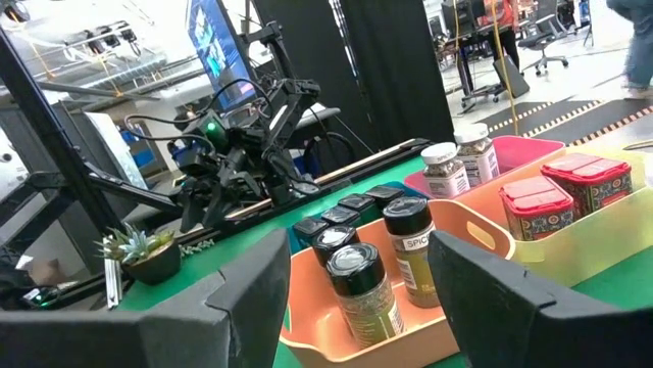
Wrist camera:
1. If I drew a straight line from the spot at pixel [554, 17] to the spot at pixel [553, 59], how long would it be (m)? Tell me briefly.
0.54 metres
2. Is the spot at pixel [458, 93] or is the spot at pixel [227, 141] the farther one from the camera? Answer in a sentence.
The spot at pixel [458, 93] is deeper.
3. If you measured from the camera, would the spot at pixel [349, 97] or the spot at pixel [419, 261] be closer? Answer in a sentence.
The spot at pixel [419, 261] is nearer.
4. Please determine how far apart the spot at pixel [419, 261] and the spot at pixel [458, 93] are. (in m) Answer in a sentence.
It's about 4.78 metres.
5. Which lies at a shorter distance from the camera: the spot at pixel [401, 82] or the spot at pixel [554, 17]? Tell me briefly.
Should be the spot at pixel [401, 82].
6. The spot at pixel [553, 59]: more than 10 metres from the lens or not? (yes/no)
No.
